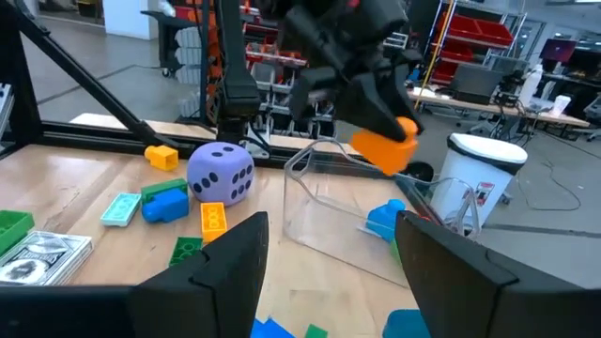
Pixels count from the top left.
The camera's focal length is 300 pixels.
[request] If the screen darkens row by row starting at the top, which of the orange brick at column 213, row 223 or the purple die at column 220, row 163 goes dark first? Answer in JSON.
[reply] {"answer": "the purple die"}
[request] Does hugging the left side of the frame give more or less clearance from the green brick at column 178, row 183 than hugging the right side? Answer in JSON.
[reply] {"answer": "less"}
